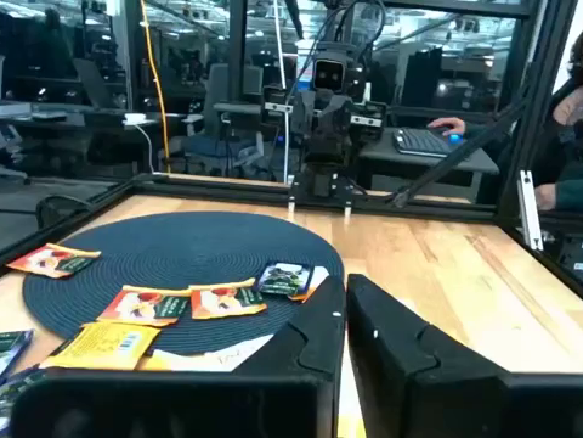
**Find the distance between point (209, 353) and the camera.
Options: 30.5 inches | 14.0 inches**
14.0 inches

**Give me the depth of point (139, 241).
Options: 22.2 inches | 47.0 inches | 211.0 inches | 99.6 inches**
22.2 inches

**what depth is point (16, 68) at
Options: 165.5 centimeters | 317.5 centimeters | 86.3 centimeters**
317.5 centimeters

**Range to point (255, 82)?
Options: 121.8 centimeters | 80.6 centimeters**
121.8 centimeters

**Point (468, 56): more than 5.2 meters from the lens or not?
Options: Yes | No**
No

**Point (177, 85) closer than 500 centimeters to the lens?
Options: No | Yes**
Yes

